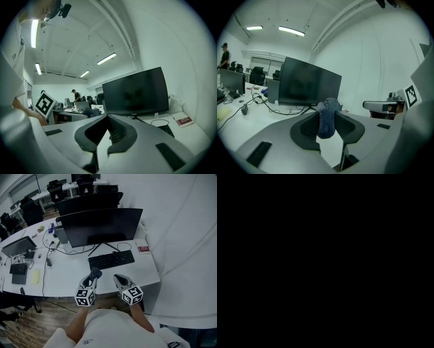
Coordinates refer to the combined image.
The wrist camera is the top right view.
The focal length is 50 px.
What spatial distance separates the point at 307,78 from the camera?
1.341 ft

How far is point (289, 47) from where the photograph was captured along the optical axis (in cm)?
209.1

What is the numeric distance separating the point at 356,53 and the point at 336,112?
1.07 metres

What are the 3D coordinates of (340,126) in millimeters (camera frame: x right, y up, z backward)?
(24, -67, -72)

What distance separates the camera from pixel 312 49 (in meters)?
2.51

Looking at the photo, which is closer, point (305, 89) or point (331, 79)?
point (305, 89)

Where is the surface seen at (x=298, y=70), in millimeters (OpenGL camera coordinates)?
(-211, 127, -363)

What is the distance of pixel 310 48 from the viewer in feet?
8.66

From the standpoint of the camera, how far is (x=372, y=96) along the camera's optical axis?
48.0 cm

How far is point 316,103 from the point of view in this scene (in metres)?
0.48

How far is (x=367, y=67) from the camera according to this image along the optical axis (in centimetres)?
58.2

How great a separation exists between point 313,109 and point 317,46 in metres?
2.84

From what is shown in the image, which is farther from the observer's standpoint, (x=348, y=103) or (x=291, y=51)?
(x=291, y=51)

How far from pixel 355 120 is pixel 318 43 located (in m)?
2.76

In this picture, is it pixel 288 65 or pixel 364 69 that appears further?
pixel 364 69

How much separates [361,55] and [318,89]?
85.6 cm

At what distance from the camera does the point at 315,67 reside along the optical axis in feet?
1.41
